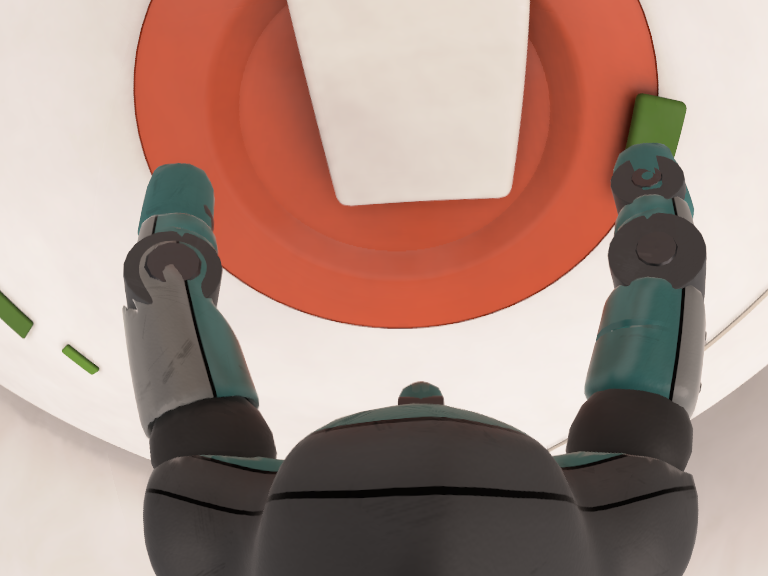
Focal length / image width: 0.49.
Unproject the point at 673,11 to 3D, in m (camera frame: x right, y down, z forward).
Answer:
(0.168, -0.161, 0.127)

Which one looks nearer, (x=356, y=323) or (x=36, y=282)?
(x=356, y=323)

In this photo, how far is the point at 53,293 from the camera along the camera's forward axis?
1.067 ft

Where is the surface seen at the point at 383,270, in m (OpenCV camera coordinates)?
(0.000, -0.012, 0.263)

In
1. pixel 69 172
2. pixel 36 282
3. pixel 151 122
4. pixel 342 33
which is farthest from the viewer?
pixel 36 282

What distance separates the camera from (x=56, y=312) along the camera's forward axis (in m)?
0.351

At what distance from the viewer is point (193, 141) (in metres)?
0.191

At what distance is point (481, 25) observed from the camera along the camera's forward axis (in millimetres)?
121

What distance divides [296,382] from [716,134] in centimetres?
45.8

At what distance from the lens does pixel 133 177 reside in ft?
0.742

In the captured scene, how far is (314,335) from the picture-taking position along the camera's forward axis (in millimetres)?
341

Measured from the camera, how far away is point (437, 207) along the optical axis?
9.24 inches

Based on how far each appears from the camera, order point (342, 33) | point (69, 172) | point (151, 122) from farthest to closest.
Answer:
point (69, 172) > point (151, 122) > point (342, 33)

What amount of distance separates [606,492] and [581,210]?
0.211 m

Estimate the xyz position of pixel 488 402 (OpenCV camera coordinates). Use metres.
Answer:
(0.124, 0.136, 0.418)

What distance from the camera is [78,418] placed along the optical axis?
639 millimetres

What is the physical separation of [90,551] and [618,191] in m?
1.191

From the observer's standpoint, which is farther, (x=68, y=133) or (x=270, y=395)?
(x=270, y=395)

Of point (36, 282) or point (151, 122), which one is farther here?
point (36, 282)

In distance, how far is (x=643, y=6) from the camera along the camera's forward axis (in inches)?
5.16

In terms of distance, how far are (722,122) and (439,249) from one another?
0.772 feet

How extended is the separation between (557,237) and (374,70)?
0.159m

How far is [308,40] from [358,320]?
206 mm
